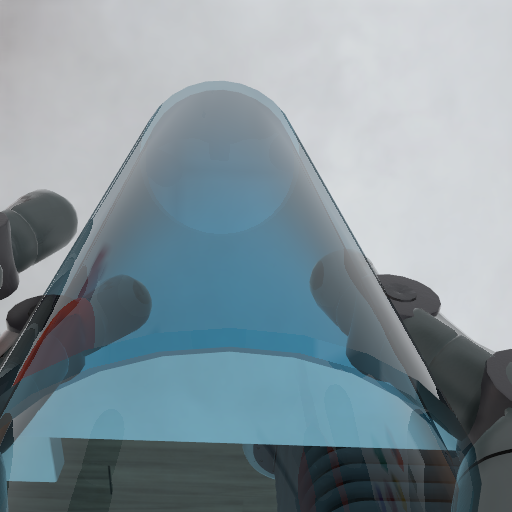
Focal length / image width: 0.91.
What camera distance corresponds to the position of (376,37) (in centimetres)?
26.7

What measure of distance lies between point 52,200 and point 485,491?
106mm

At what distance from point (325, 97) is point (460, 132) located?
89 mm

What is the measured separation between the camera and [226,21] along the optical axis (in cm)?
26.2

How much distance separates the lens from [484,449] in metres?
0.07

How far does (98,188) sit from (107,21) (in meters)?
0.10

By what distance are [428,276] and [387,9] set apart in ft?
0.59

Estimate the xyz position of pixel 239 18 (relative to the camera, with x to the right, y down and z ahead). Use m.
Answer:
(-0.009, -0.132, 0.261)

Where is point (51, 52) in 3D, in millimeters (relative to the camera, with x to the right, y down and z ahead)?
(-116, -116, 266)

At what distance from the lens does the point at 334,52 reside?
27.0 cm

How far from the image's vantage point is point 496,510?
0.06 metres

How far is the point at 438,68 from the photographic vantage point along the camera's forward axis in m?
0.28

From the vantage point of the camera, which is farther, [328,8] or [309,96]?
[309,96]

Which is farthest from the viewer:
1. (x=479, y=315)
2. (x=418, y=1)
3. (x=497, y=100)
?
(x=479, y=315)

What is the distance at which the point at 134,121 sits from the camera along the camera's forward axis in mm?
285

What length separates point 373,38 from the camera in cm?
26.8

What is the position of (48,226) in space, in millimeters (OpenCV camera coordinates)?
(-49, -7, 111)

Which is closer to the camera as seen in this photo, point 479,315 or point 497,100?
point 497,100

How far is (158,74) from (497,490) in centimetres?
26.7

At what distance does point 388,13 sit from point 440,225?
0.14 metres

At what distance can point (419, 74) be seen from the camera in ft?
0.91

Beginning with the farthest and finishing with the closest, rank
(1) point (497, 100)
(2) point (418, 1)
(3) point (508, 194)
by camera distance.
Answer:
(3) point (508, 194), (1) point (497, 100), (2) point (418, 1)
